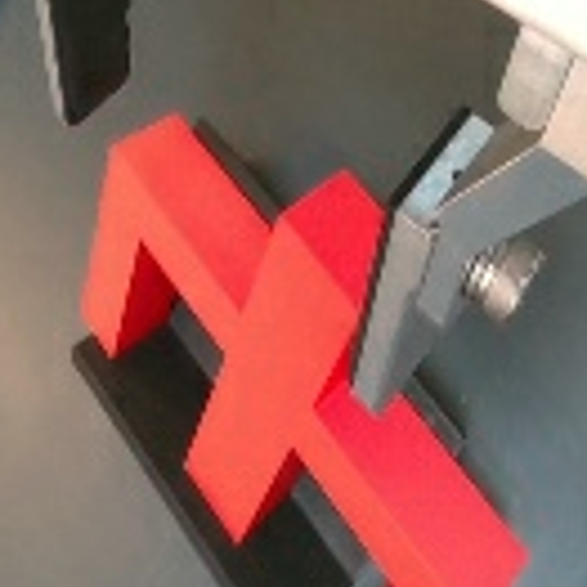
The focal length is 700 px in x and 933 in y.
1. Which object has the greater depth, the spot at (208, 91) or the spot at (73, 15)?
That's the spot at (208, 91).
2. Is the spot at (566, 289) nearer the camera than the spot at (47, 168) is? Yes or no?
Yes.
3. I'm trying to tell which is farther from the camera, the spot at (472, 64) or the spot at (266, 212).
Looks like the spot at (472, 64).
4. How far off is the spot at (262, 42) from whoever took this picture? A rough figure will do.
About 297 mm from the camera.
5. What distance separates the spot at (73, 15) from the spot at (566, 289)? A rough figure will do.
It's about 185 mm.
